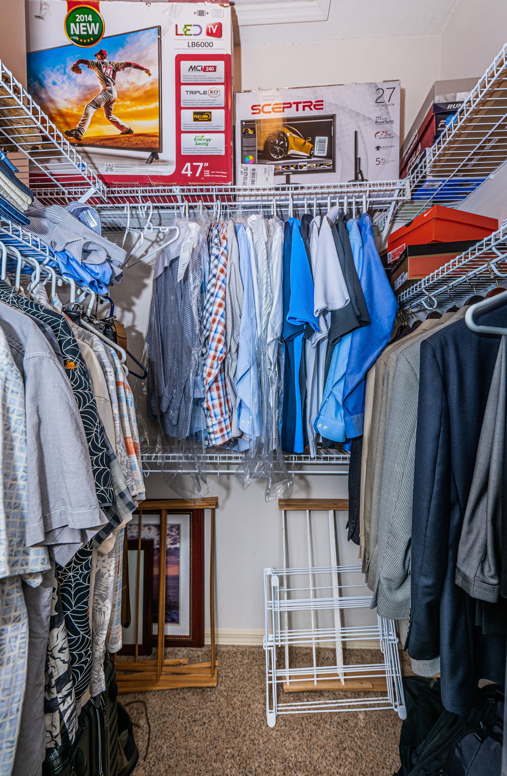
(1) how far the blue polo shirt at column 295, row 332 from the gray suit jacket at column 399, row 481
Solution: 0.58 m
(2) Could you check which is nearer to the camera, the gray suit jacket at column 399, row 481 or the orange nike shoe box at column 441, row 228?
Solution: The gray suit jacket is nearer the lens.
(3) Depth of the hanging dress shirt at column 315, row 353 from the viewer?
Solution: Looks like 1.67 m.
